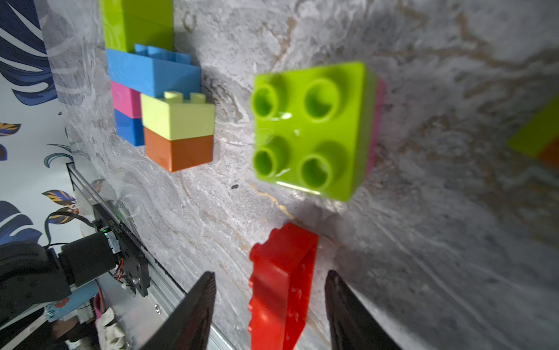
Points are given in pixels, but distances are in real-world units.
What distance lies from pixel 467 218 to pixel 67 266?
0.418m

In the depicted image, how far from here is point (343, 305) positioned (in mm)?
72

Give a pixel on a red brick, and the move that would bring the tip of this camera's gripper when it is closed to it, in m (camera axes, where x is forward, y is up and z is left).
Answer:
(284, 257), offset (-0.008, 0.015, -0.005)

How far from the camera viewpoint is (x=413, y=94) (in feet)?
0.220

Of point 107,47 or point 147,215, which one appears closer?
point 107,47

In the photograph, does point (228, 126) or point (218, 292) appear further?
point (218, 292)

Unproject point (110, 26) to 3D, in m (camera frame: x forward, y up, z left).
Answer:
(0.123, 0.085, 0.102)

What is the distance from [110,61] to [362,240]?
0.610 ft

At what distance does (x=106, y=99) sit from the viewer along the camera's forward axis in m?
0.235

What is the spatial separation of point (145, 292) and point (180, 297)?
0.342 ft

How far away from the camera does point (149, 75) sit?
0.354ft

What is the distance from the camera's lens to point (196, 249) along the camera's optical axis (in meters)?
0.185

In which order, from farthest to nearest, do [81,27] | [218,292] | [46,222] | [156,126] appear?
[46,222] > [81,27] > [218,292] > [156,126]

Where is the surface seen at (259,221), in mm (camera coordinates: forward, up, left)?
(126, -30, 7)

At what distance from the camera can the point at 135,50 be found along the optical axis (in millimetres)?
117

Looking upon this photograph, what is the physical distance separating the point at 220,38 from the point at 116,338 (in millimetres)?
745

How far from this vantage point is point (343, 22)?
7.5cm

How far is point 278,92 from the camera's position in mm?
53
